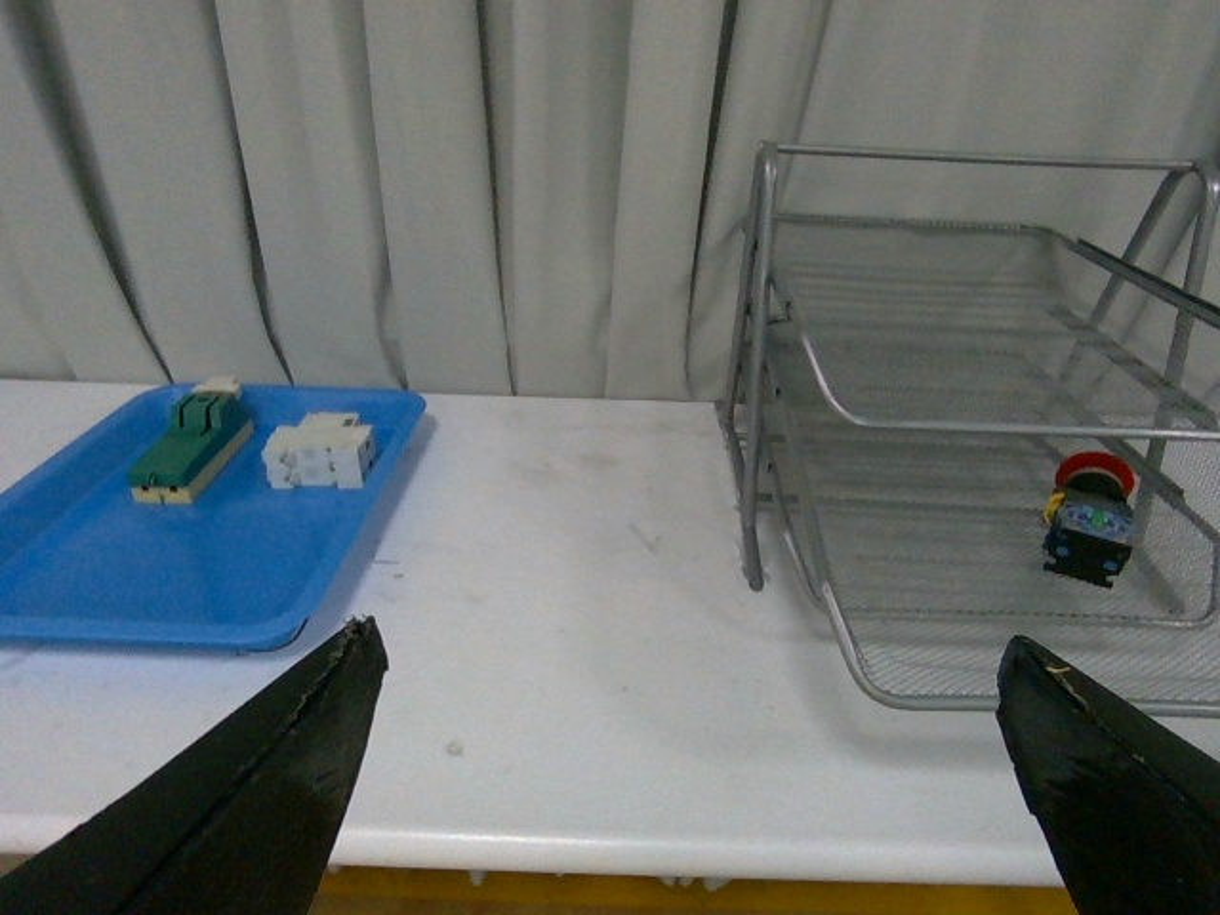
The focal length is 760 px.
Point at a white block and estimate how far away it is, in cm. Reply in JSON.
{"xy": [317, 454], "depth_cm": 60.5}
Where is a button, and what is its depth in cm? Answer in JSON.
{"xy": [1095, 521], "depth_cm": 38.8}
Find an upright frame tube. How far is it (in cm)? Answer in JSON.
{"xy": [755, 342], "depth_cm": 50.8}
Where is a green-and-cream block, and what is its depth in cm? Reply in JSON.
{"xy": [191, 445], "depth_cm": 61.6}
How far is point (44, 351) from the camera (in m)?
0.745
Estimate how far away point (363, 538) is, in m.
0.551
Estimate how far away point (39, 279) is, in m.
0.681
